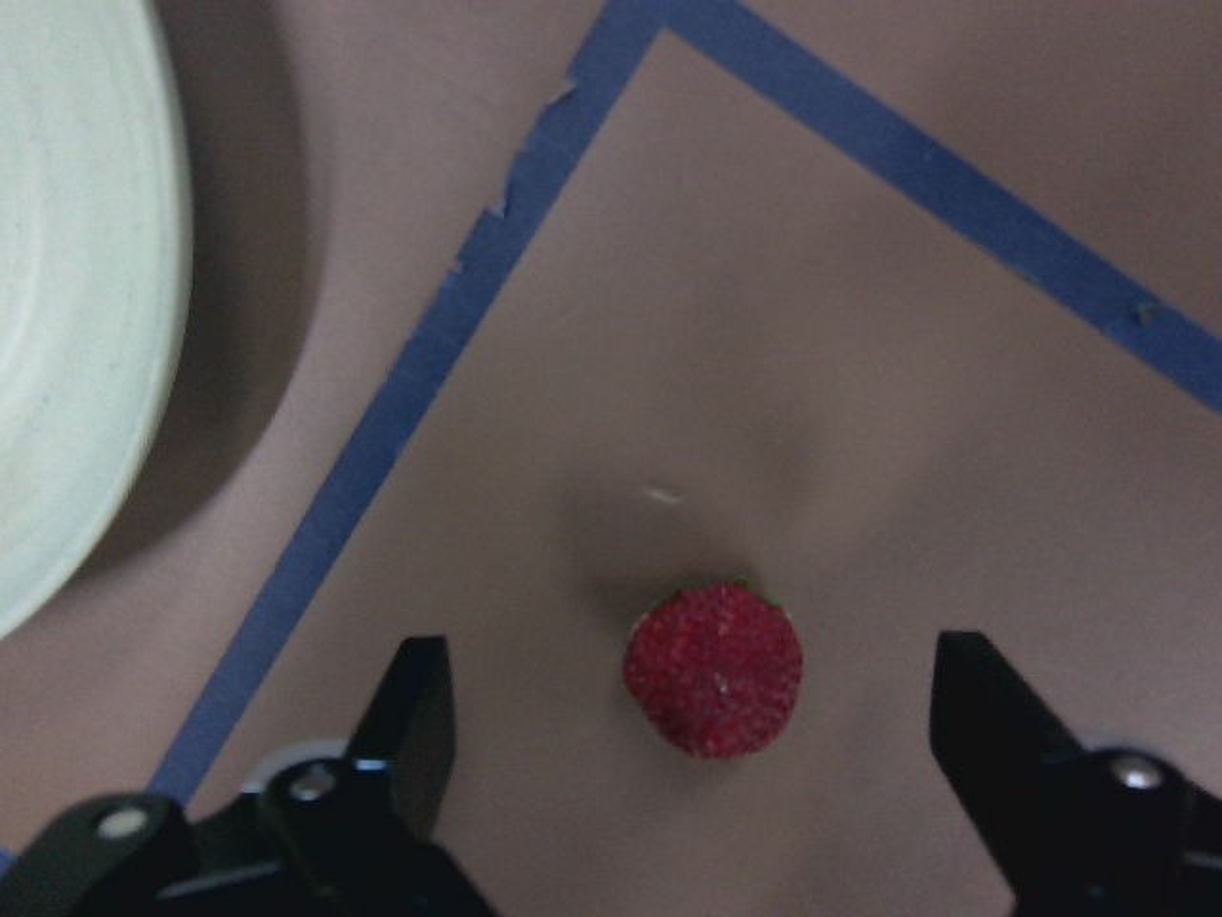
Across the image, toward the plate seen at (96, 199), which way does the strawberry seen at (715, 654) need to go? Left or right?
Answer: left
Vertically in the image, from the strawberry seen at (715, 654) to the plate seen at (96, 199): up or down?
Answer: up
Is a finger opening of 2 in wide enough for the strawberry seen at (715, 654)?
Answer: yes
